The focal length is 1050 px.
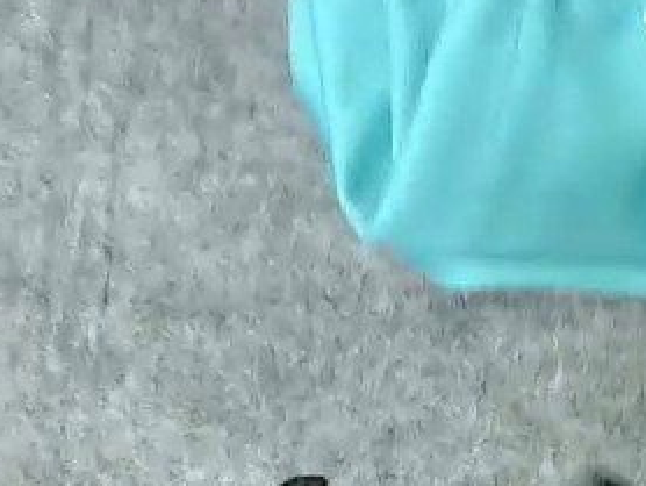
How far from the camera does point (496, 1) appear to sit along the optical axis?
0.515 ft

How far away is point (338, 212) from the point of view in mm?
202

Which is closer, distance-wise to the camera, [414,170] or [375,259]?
[414,170]

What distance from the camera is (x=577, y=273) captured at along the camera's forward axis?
0.178 metres

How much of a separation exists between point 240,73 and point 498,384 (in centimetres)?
7.9

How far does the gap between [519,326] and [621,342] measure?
21mm

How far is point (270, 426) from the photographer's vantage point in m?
0.214

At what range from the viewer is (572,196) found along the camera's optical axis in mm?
165

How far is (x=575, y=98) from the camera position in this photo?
0.160 meters

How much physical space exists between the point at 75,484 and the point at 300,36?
0.348 feet

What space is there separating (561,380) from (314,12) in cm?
8.8

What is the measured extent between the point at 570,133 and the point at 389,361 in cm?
6.8

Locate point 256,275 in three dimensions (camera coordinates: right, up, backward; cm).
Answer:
(-1.3, -0.6, -20.6)

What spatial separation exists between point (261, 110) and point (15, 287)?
6.0 cm

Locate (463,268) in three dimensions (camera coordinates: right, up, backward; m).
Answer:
(0.023, -0.004, -0.175)

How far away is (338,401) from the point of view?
21.2 centimetres

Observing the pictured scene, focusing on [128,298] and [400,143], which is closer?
[400,143]

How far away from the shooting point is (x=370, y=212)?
17.3cm

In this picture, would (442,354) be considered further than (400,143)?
Yes

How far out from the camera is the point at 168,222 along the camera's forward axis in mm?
204

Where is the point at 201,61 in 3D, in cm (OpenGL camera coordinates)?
(-2.2, 3.2, -19.6)
